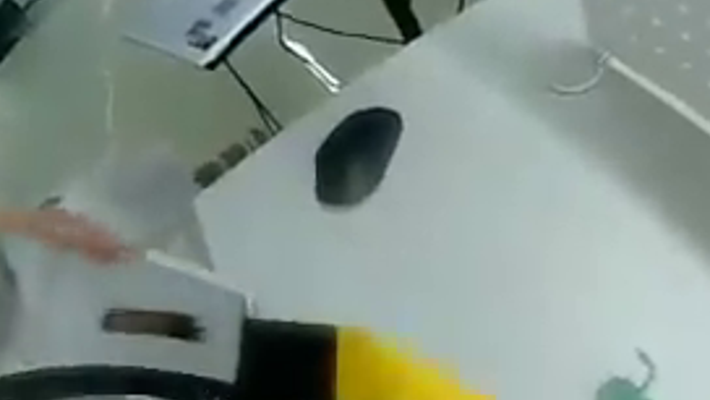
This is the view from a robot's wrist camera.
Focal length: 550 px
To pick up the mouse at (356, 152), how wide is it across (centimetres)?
Roughly 5.9 cm.
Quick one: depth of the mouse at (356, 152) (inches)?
Roughly 17.7 in.
